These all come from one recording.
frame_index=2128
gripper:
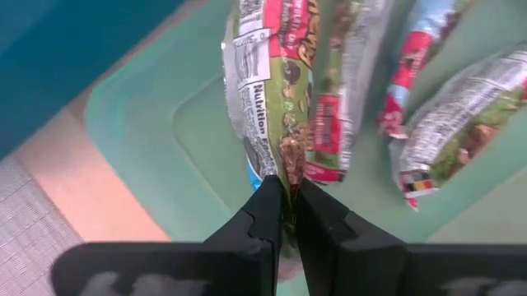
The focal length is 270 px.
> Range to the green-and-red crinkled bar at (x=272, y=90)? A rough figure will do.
0.10 m
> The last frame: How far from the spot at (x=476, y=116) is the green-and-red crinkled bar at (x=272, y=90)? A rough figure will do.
0.12 m
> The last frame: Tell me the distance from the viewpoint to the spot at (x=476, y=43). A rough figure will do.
0.17 m
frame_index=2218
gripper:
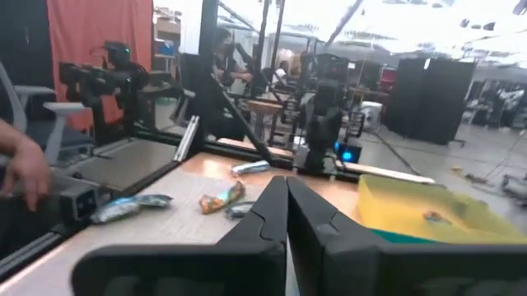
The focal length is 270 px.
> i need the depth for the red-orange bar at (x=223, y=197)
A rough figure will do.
0.54 m
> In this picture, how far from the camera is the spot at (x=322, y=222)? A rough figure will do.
0.07 m
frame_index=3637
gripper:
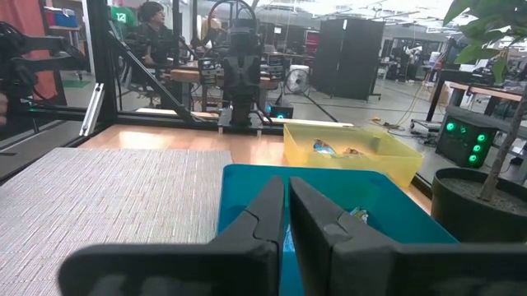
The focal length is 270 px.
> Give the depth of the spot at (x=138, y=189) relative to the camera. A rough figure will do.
0.43 m
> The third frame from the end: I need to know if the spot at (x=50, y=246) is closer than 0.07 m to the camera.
No
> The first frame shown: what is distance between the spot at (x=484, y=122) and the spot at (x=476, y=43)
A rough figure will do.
0.07 m
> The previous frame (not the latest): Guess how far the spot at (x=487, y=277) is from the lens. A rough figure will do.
0.03 m
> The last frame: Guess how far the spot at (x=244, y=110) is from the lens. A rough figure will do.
0.74 m
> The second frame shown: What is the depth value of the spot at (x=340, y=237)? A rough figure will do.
0.06 m
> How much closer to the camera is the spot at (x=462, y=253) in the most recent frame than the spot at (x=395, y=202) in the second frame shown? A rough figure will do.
0.61 m
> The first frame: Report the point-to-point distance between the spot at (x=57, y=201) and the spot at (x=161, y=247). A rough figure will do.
0.18 m
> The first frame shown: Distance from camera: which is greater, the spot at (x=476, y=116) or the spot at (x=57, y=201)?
The spot at (x=57, y=201)
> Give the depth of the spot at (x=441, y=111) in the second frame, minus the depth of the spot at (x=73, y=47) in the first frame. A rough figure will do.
4.27 m
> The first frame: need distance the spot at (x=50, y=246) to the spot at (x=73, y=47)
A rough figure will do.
0.13 m
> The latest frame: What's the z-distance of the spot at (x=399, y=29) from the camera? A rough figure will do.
4.23 m
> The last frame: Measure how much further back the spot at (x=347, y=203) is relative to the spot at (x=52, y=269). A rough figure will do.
0.16 m
